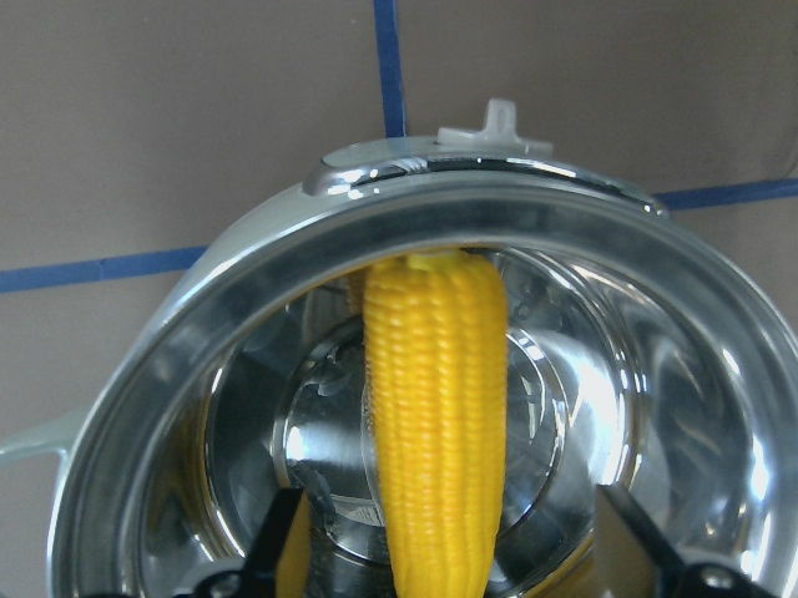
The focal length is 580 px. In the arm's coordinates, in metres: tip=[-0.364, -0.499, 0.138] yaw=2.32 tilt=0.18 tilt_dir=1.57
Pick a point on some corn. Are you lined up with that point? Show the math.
Corn: at (433, 305)
Where the gripper would land: (423, 443)
Gap right in the image: about 0.002 m
Gap up in the image: about 0.050 m
Image right, in the arm's axes = (cos(yaw), sin(yaw)) = (cos(2.32), sin(2.32)) = (-0.681, 0.732)
Image up, in the arm's axes = (-sin(yaw), cos(yaw)) = (-0.732, -0.681)
Move = gap right * image right + gap up * image up = 0.002 * (-0.681, 0.732) + 0.050 * (-0.732, -0.681) = (-0.038, -0.033) m
Goal = tip + move = (-0.364, -0.499) + (-0.038, -0.033) = (-0.402, -0.532) m
Distance to move = sqrt((-0.038)^2 + (-0.033)^2) = 0.050 m
Lined up (within 0.02 m)? 0.050 >= 0.02, so no
